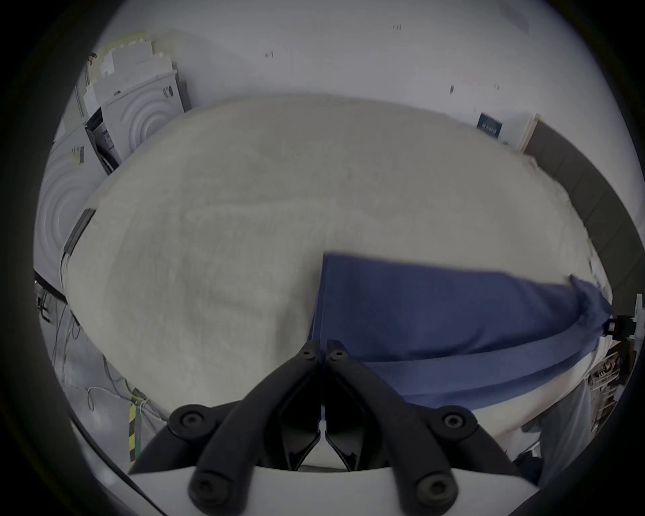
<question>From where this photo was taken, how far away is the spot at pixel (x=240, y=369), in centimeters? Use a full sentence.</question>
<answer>Looking through the camera, the spot at pixel (x=240, y=369) is about 12.7 centimeters away.</answer>
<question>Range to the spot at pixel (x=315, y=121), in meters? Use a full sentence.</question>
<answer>Relative to the camera, the spot at pixel (x=315, y=121) sits at a depth of 0.389 meters.</answer>
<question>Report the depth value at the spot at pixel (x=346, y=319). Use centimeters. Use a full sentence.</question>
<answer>From the viewpoint of this photo, the spot at pixel (x=346, y=319) is 15.5 centimeters away.</answer>
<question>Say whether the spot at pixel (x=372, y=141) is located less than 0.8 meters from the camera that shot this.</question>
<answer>Yep</answer>
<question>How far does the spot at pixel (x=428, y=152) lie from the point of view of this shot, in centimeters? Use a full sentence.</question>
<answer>The spot at pixel (x=428, y=152) sits 32.9 centimeters from the camera.</answer>
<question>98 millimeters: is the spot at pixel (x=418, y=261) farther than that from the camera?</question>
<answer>Yep</answer>
